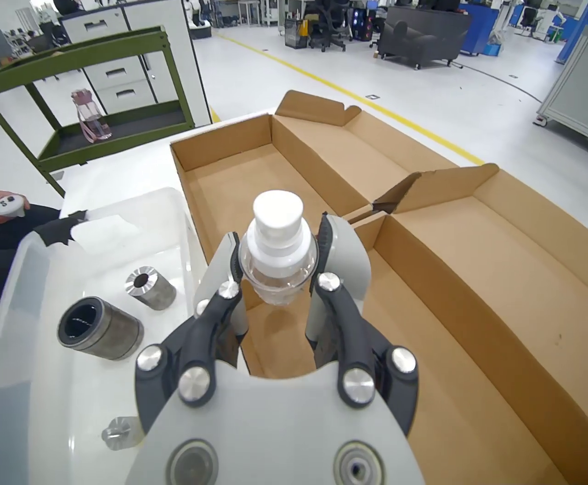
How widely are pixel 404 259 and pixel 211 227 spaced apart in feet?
0.928

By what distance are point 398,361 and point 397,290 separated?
23.2 cm

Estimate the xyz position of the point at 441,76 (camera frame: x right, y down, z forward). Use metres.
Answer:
(1.947, -1.984, 2.625)

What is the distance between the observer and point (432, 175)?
0.833 ft

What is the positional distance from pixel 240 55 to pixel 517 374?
4.429 metres

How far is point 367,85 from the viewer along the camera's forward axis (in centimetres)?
240.1

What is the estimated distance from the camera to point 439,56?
273.2 centimetres

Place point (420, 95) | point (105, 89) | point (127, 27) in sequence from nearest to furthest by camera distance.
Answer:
1. point (127, 27)
2. point (105, 89)
3. point (420, 95)

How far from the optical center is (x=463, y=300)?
0.696ft

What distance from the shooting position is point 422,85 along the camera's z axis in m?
2.400

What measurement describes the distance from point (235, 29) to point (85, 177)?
642.7cm

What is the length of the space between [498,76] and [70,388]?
179.49 inches

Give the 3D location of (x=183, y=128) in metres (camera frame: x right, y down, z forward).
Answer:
(-0.453, -0.445, 0.930)

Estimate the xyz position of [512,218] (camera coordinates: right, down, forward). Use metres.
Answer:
(0.342, -0.021, 0.312)

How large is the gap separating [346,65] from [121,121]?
2.984 meters

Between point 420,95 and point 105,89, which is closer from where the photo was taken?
point 105,89

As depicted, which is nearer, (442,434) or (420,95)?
(442,434)

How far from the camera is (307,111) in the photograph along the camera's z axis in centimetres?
47.7

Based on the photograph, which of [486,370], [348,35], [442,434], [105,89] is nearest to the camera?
[442,434]

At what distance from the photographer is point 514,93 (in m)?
2.318

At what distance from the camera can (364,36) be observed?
3.910 m

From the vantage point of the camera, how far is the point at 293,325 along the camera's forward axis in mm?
255

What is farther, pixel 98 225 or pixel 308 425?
pixel 98 225
